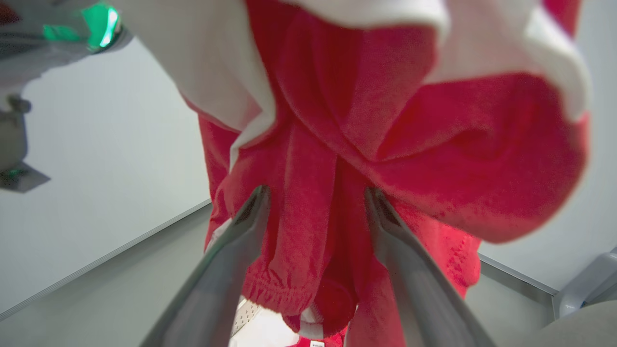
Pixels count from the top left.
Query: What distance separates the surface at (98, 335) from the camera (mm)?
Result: 468 millimetres
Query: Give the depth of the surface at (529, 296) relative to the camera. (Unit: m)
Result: 0.604 metres
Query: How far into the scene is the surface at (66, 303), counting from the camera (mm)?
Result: 509 millimetres
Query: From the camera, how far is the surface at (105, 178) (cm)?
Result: 47.6 centimetres
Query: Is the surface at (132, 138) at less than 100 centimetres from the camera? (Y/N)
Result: Y
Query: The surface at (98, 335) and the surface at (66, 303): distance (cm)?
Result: 12.8 centimetres
